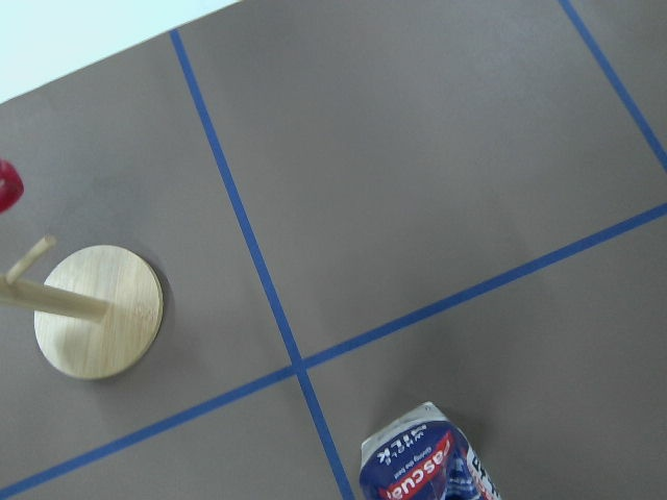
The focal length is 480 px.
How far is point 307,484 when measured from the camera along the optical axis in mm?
424

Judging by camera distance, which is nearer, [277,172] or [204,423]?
[204,423]

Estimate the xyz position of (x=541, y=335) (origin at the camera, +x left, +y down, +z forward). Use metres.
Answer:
(-0.187, 0.075, 0.437)

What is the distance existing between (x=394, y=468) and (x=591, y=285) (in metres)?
0.273

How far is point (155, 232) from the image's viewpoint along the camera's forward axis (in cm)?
49.1

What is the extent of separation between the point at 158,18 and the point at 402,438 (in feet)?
1.937

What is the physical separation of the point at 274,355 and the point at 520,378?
22.2 cm

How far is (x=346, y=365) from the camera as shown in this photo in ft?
1.461

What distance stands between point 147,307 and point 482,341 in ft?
1.030

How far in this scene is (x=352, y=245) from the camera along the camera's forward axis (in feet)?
1.545

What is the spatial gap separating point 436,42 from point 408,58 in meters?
0.035

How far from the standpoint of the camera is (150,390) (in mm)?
455

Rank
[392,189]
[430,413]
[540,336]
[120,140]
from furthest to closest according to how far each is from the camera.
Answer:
[120,140] > [392,189] > [540,336] > [430,413]

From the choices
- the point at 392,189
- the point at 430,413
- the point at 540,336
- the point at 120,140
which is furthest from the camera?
the point at 120,140

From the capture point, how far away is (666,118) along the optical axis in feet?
1.555

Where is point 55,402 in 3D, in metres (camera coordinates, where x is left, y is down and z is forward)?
(0.265, 0.142, 0.460)

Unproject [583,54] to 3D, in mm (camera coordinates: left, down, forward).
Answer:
(-256, -204, 497)

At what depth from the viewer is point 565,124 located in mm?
481

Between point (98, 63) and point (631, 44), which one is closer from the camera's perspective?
point (631, 44)

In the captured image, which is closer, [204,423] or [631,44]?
[204,423]

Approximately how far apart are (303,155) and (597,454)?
0.382 meters

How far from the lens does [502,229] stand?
462 mm

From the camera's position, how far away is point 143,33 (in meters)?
0.619
